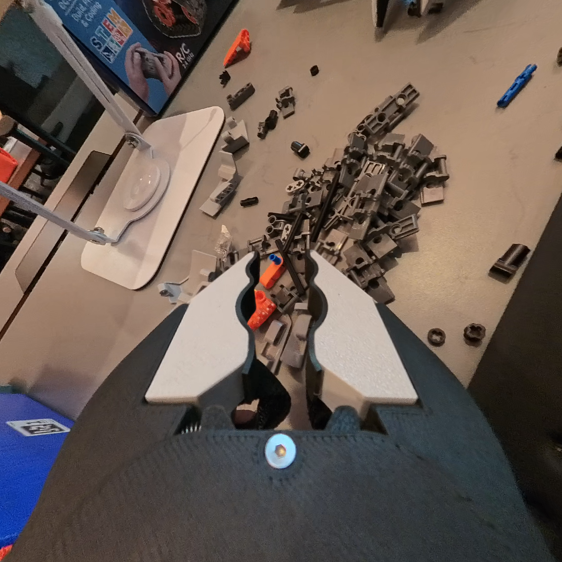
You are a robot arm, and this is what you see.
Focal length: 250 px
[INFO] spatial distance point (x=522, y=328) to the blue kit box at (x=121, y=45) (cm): 46.0
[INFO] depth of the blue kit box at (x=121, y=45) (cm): 29.5
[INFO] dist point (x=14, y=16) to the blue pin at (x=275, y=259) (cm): 145.2
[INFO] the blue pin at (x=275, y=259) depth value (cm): 16.4
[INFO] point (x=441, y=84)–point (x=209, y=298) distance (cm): 20.4
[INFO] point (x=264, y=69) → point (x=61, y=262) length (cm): 37.1
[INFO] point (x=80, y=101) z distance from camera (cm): 107.4
